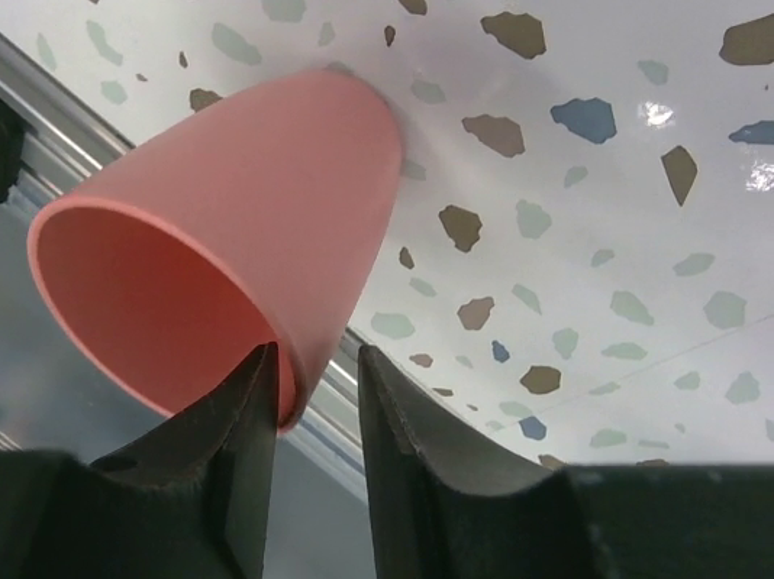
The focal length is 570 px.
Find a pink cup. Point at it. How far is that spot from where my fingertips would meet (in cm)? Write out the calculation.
Where the fingertips would meet: at (316, 358), depth ≈ 14.9 cm
Pink cup: at (228, 238), depth ≈ 11.1 cm
Forward = object depth - fingertip depth = 11.1 - 14.9 = -3.8 cm
Right of the fingertips ≈ -1.7 cm
Down from the fingertips ≈ -2.8 cm
Total distance = sqrt(forward^2 + right^2 + down^2) = sqrt((-3.8)^2 + (-1.7)^2 + (-2.8)^2) = 5.0 cm
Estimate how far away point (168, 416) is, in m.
0.163
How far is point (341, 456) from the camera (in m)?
0.339
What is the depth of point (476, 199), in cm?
19.7
